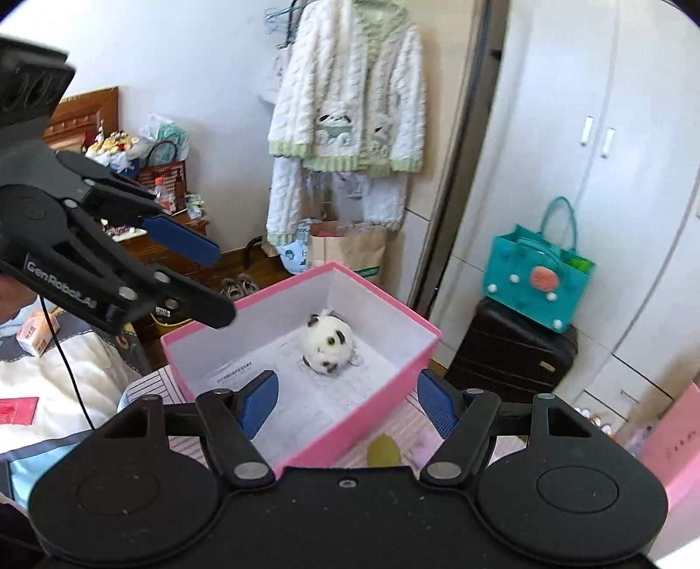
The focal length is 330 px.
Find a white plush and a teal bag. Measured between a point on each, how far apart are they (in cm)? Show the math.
White plush: pixel (329, 340), depth: about 42.8 cm
Teal bag: pixel (540, 279), depth: about 75.6 cm
Offset in the image plane: about 55.0 cm
Depth offset = 75.6 - 42.8 = 32.8 cm
Distance = sqrt(offset in the image plane^2 + depth offset^2) = sqrt(55.0^2 + 32.8^2) = 64.0 cm
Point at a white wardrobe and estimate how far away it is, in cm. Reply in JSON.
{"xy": [594, 121], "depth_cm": 61.0}
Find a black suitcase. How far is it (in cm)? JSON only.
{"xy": [509, 354], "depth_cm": 87.0}
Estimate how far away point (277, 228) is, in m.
1.110
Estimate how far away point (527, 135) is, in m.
0.781
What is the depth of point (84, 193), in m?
0.132
